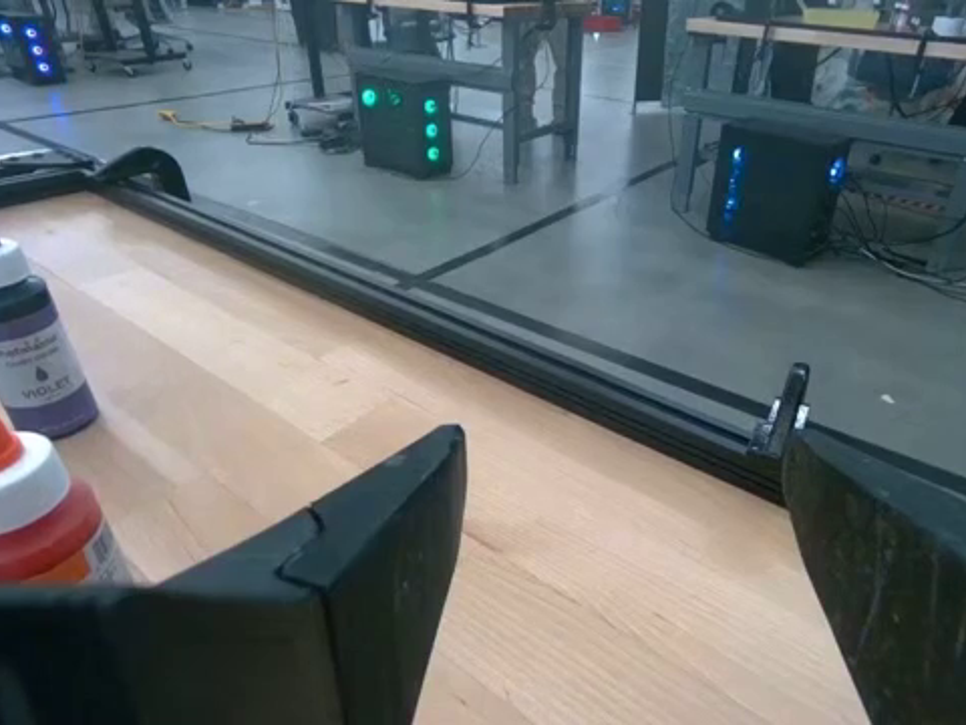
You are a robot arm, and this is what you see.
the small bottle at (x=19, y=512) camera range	7 inches
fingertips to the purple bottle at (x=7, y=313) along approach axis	7 inches
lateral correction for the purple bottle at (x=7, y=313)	10 inches left
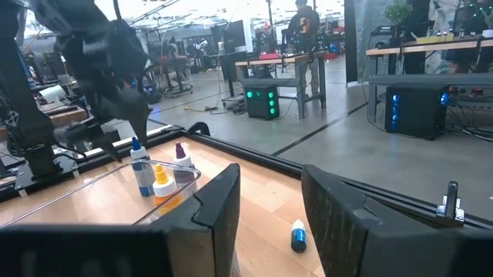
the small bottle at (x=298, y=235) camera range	12 inches
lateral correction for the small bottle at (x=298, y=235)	2 inches right
